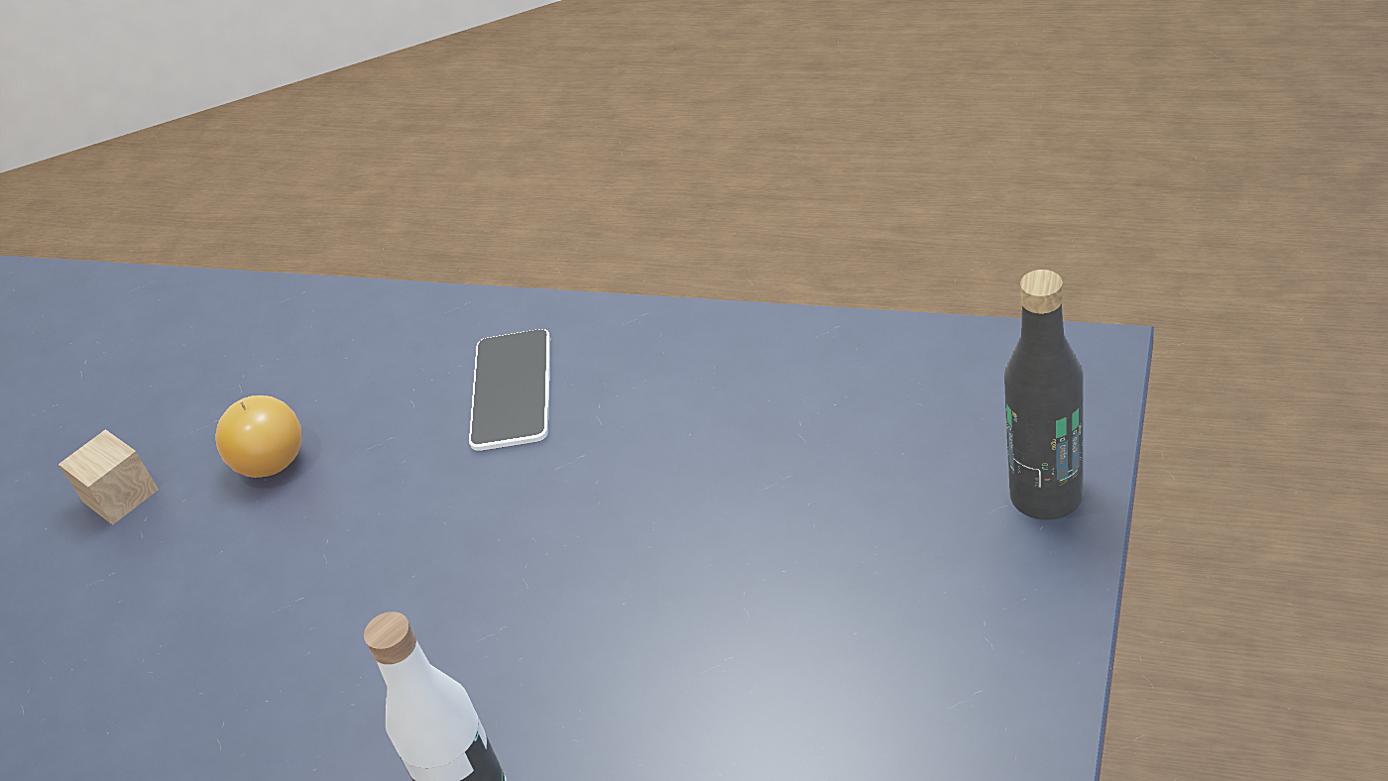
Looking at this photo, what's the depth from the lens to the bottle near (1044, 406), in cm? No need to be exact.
120
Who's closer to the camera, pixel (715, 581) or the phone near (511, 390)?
pixel (715, 581)
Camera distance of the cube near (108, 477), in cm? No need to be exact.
145
